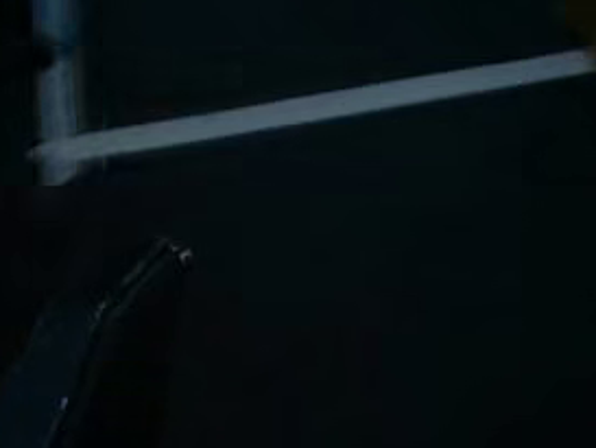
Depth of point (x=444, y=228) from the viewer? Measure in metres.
Around 0.966 m.
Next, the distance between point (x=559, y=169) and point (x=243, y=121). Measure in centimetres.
Around 37.0 cm.
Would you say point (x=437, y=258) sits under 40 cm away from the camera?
No.
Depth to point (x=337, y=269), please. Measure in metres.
Around 0.948 m.
